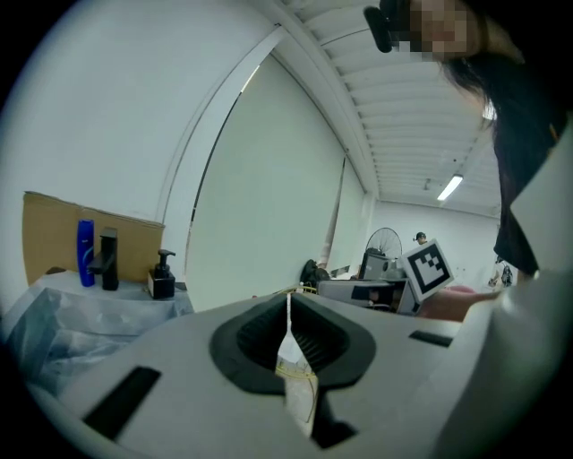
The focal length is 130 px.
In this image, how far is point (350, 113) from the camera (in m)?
1.33

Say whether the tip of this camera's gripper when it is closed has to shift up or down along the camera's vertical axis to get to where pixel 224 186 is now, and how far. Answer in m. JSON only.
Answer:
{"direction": "up", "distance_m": 0.273}

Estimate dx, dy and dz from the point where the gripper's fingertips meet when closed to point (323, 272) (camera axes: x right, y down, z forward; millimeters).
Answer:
(446, 513, 1481)

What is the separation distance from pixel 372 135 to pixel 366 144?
0.20 meters

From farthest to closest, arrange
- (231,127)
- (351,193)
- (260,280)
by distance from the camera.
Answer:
(351,193) → (260,280) → (231,127)

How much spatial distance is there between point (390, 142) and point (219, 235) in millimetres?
2707

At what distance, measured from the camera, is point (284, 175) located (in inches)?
39.82

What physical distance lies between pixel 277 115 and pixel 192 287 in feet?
4.20

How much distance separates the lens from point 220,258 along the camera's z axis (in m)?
0.72

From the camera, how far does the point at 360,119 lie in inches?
58.57

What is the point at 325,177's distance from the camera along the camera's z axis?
4.957 feet

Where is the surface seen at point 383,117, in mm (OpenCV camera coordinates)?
(1334, -1513, 1308)

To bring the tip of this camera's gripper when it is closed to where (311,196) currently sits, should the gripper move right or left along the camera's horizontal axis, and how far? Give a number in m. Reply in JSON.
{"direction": "right", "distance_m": 0.238}

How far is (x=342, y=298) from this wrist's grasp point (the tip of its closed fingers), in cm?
10.3

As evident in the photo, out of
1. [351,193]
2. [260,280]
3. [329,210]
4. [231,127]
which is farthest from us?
[351,193]

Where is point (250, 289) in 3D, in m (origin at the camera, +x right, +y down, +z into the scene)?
(-0.270, 0.455, 0.922)

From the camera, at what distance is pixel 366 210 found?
299.1 cm

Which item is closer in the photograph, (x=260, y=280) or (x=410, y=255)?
(x=410, y=255)

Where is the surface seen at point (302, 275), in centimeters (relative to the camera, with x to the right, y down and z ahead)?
(17.1, 54.7, 146.7)

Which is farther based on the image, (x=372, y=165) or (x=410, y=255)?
(x=372, y=165)

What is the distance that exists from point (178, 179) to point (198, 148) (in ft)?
0.46

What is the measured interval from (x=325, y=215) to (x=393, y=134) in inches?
67.91

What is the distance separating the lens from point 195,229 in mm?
594

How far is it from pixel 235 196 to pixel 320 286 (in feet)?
2.31

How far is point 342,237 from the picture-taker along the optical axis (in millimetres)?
2237

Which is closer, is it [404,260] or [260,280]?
[404,260]

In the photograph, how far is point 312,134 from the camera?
3.931 feet
